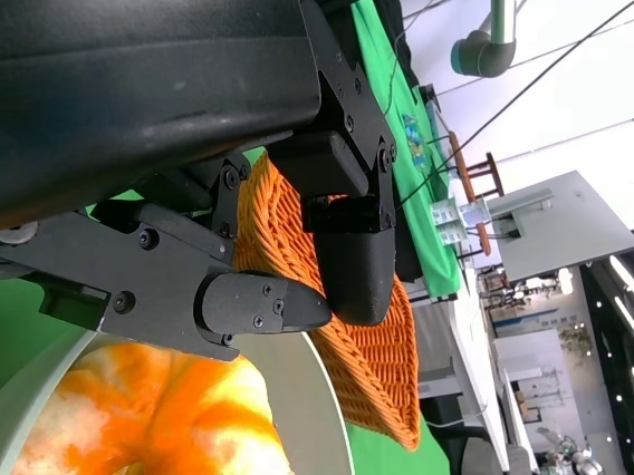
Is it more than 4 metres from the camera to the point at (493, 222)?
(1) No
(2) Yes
(1)

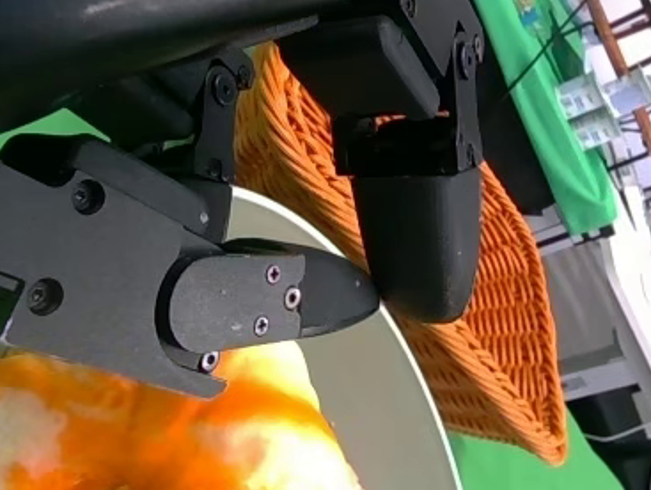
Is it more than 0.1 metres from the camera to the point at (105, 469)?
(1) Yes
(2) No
(1)

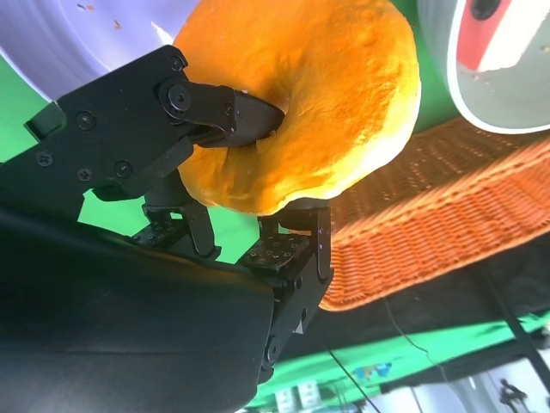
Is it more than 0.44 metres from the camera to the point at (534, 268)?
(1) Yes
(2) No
(1)

